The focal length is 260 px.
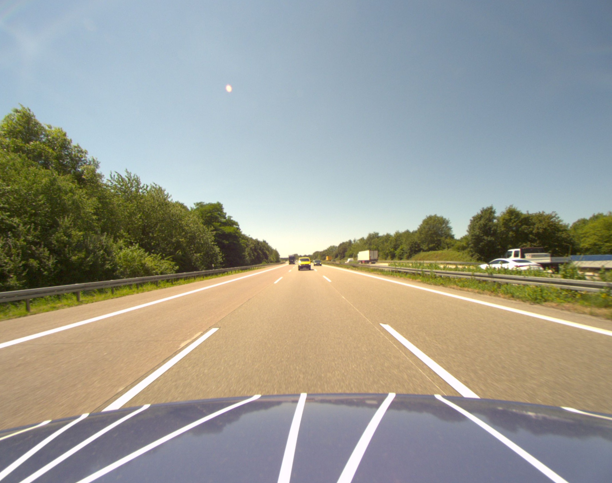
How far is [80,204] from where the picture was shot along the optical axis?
1829 centimetres

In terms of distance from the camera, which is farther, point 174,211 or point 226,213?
point 226,213

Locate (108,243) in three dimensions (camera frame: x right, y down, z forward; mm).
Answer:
(-14934, 202, 19604)

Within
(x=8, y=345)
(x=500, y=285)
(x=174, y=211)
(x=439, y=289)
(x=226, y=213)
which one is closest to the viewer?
(x=8, y=345)

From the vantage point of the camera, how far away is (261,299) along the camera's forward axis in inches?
431

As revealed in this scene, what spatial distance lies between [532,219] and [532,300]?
58.4 metres

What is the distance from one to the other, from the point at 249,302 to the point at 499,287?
33.6 ft

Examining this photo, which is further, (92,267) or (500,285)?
(92,267)

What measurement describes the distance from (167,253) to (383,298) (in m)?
24.9

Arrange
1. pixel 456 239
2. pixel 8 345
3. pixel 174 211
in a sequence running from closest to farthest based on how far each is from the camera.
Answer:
pixel 8 345 → pixel 174 211 → pixel 456 239

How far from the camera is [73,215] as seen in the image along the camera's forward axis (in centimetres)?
1982

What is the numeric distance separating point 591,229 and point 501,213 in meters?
14.3

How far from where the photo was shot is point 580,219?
73283mm

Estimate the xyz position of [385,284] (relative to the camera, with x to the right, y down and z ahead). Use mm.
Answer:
(4852, 2657, 15843)

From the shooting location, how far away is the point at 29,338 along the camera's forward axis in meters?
5.91

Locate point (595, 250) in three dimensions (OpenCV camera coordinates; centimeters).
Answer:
(5187, 178, 4735)

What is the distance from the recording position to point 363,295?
37.6 ft

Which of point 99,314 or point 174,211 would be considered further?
point 174,211

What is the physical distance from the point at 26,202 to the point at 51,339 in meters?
16.2

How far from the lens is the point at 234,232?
164ft

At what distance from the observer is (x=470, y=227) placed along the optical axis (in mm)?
57034

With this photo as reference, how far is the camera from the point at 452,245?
66.9 meters

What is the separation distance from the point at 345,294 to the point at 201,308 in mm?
6054
